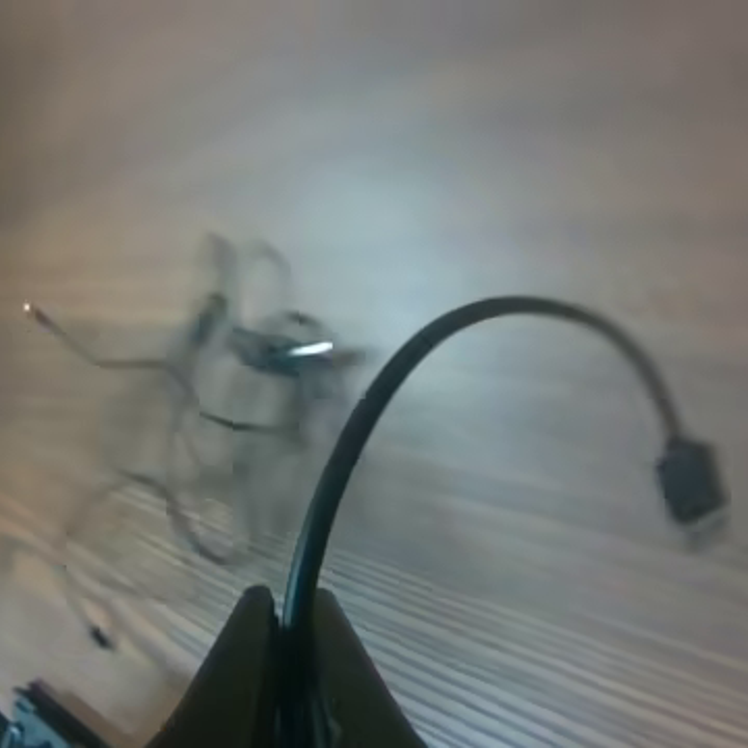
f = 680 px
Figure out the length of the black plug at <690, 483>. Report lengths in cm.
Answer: 3.3 cm
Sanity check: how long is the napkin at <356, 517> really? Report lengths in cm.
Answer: Not visible
